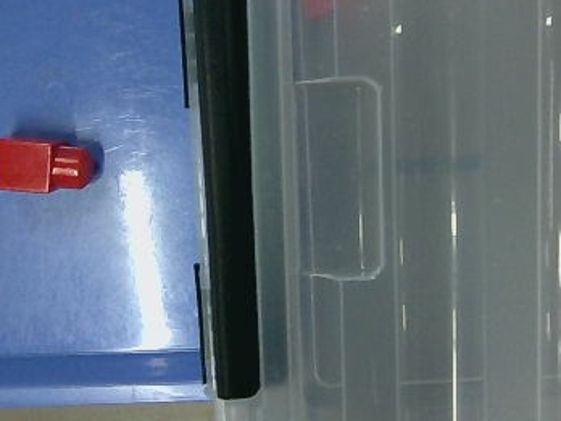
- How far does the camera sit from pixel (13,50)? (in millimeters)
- About 476 millimeters.
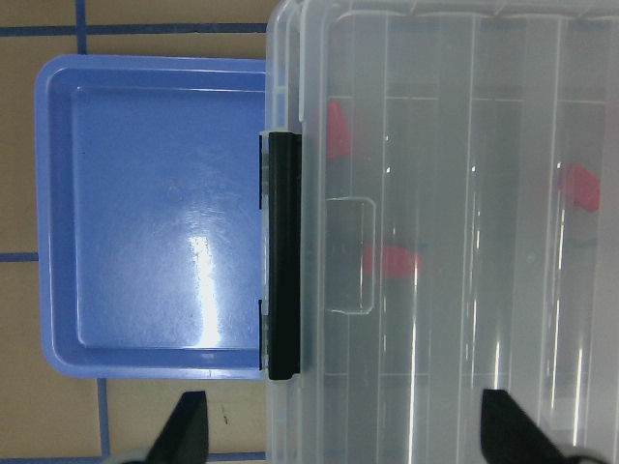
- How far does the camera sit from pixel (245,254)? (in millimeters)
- About 490 millimeters.
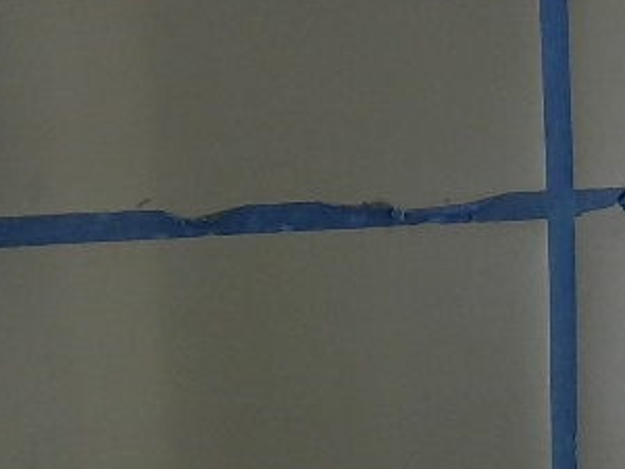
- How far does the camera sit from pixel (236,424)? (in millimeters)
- About 344 millimeters.
